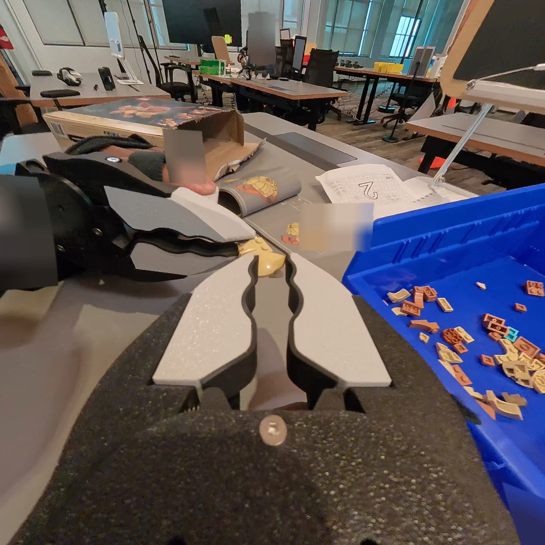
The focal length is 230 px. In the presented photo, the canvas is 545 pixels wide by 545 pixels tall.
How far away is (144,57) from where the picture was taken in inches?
148.99

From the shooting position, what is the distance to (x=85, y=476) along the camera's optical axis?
4.5 cm

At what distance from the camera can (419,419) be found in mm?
56

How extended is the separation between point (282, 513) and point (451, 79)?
23.62 inches

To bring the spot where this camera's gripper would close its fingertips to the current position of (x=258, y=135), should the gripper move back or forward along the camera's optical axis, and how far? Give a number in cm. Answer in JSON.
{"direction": "forward", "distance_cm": 52.2}

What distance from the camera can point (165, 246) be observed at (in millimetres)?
161

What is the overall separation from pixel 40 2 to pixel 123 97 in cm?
543.1

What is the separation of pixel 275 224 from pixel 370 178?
0.221 metres

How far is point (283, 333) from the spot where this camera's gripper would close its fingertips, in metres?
0.100

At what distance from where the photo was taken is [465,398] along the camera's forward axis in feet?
0.444

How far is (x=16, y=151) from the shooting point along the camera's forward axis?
0.498m

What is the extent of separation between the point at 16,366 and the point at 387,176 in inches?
22.00

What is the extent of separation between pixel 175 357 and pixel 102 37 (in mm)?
7264

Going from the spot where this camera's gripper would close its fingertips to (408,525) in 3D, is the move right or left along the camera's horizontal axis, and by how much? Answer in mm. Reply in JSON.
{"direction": "right", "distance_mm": 23}

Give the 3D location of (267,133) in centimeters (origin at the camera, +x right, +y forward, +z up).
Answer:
(-1.6, 69.1, 42.1)

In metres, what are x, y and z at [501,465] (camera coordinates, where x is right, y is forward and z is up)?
(0.115, 0.115, -0.097)

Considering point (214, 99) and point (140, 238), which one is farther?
point (214, 99)

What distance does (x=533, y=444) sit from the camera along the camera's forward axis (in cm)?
16.1

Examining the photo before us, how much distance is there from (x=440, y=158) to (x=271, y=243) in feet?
11.579

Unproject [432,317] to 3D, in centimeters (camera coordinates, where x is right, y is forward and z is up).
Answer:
(16.4, 23.4, -4.6)

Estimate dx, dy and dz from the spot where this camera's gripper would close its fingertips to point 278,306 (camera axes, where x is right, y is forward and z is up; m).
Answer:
(0.007, 0.096, -0.046)

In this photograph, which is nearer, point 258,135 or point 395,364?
point 395,364

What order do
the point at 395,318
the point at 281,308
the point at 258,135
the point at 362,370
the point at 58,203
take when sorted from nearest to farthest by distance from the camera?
1. the point at 362,370
2. the point at 58,203
3. the point at 395,318
4. the point at 281,308
5. the point at 258,135

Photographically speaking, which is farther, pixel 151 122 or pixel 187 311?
pixel 151 122

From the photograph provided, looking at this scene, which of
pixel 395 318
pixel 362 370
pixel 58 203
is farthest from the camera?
pixel 395 318

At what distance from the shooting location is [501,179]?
1320 millimetres

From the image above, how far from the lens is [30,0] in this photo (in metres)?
3.938
